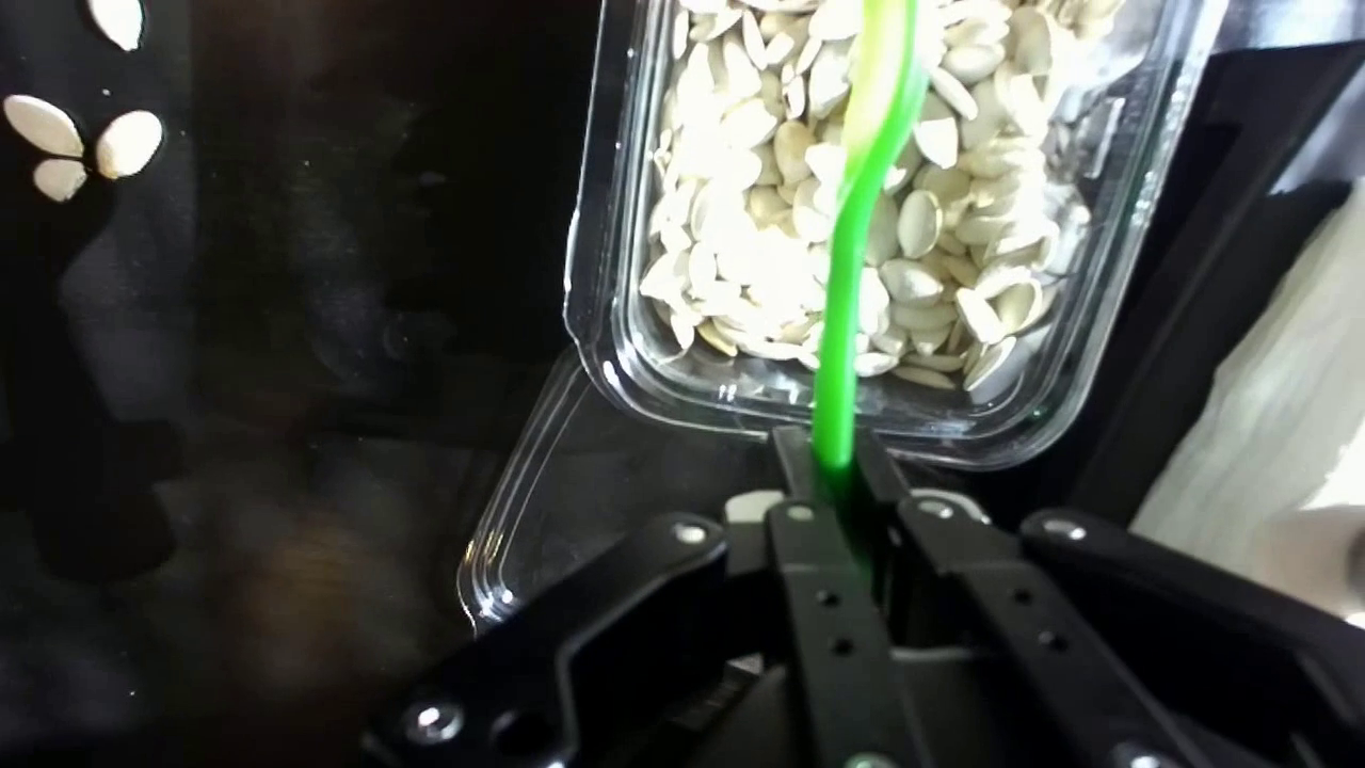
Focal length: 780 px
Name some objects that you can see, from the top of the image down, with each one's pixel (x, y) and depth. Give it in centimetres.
1. white pumpkin seed: [968, 64]; 20.2 cm
2. white pumpkin seed: [952, 92]; 20.1 cm
3. clear plastic container: [1124, 128]; 20.0 cm
4. white pumpkin seed: [50, 130]; 22.4 cm
5. white pumpkin seed: [935, 134]; 20.5 cm
6. white pumpkin seed: [130, 142]; 22.8 cm
7. white pumpkin seed: [60, 180]; 22.8 cm
8. white pumpkin seed: [919, 222]; 21.6 cm
9. white pumpkin seed: [979, 317]; 22.0 cm
10. white pumpkin seed: [909, 318]; 22.6 cm
11. white pumpkin seed: [925, 341]; 22.8 cm
12. white pumpkin seed: [992, 357]; 22.6 cm
13. white pumpkin seed: [941, 363]; 23.2 cm
14. white pumpkin seed: [867, 364]; 23.2 cm
15. white pumpkin seed: [924, 377]; 23.6 cm
16. clear plastic container: [582, 473]; 27.4 cm
17. white plastic bag: [1267, 486]; 23.1 cm

